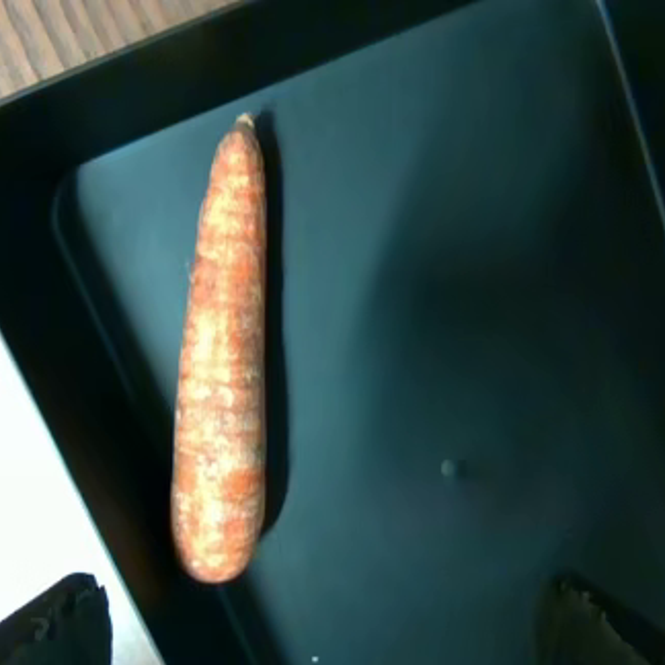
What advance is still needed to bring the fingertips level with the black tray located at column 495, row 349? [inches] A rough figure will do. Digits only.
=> 4
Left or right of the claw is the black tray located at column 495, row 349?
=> right
